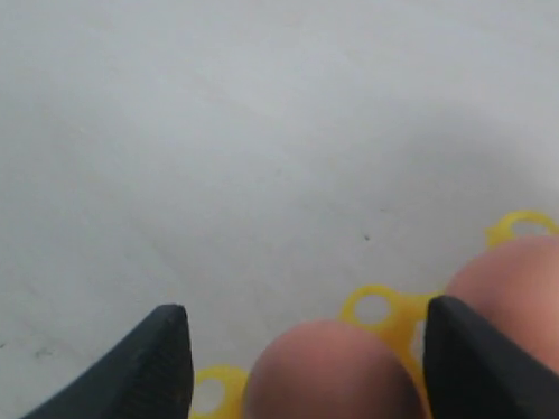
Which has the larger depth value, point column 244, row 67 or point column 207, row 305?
Point column 244, row 67.
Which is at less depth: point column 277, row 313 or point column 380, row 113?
Point column 277, row 313 is closer.
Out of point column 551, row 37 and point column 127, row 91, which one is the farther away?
That would be point column 127, row 91.
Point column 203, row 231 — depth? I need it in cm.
About 23.2 cm.
